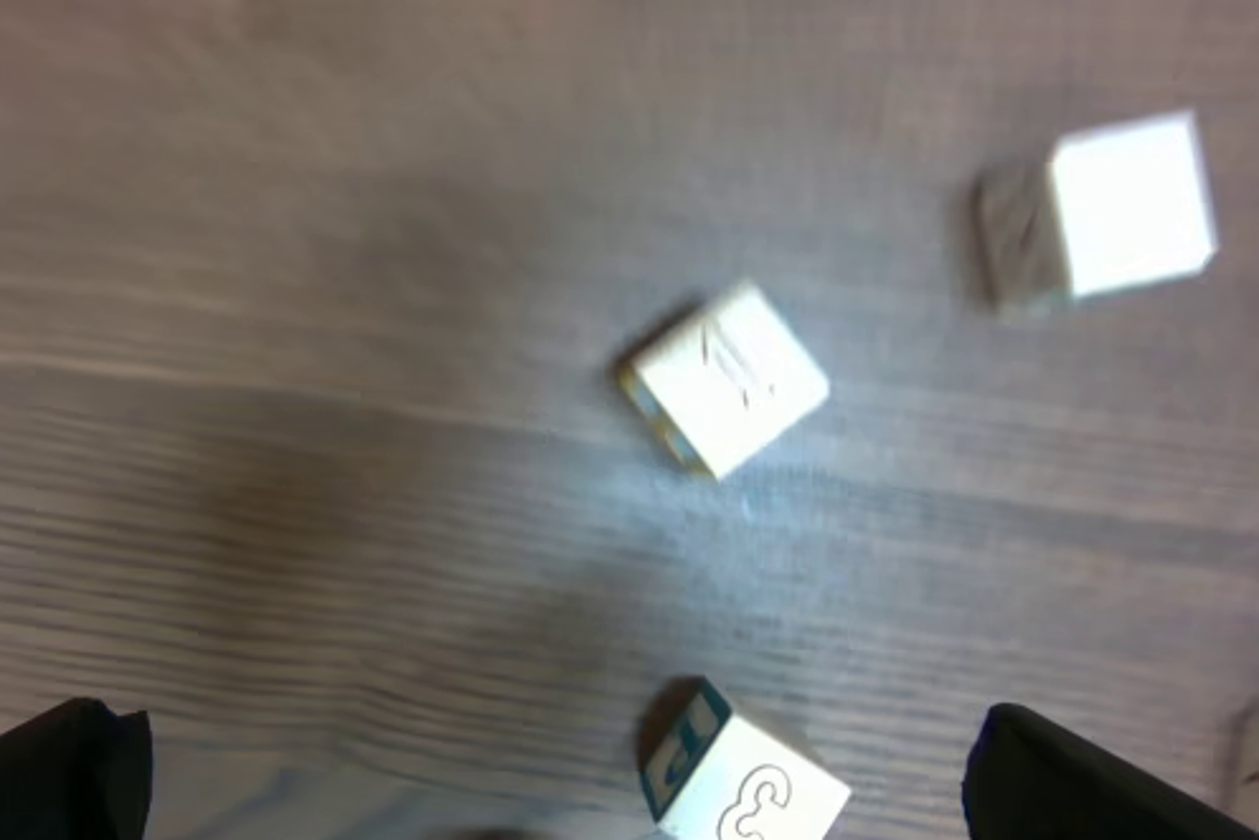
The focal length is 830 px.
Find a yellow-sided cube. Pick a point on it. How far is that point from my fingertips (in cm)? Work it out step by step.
Where the fingertips would meet: pixel (517, 750), depth ≈ 9.5 cm
Yellow-sided cube: pixel (722, 381), depth ≈ 17.2 cm
Forward = object depth - fingertip depth = 17.2 - 9.5 = 7.7 cm
Right of the fingertips ≈ 4.2 cm
Down from the fingertips ≈ -5.0 cm
Total distance = √(forward² + right² + down²) = √(7.7² + 4.2² + (-5.0)²) = 10.1 cm
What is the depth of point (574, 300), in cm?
20.4
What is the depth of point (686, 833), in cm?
17.2
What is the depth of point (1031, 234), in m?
0.184
